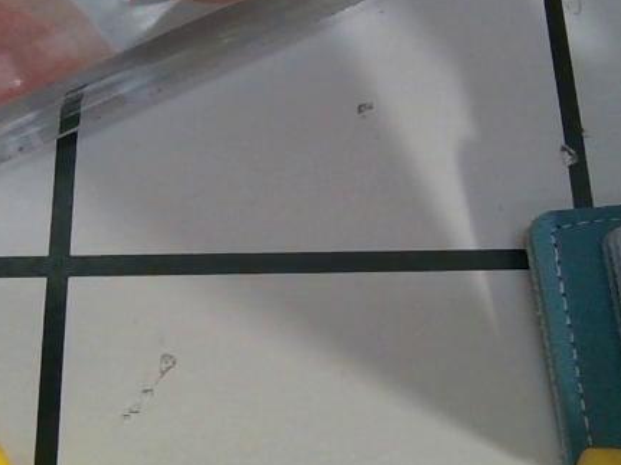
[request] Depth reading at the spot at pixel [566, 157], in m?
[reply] approx. 0.116 m
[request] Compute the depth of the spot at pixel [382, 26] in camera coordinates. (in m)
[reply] approx. 0.121 m
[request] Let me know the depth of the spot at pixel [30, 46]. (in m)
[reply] approx. 0.097 m
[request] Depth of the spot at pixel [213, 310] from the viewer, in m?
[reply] approx. 0.102 m
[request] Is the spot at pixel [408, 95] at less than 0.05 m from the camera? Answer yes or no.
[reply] no
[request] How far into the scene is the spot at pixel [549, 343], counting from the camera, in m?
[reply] approx. 0.102 m
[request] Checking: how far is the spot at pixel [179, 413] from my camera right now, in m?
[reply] approx. 0.096 m
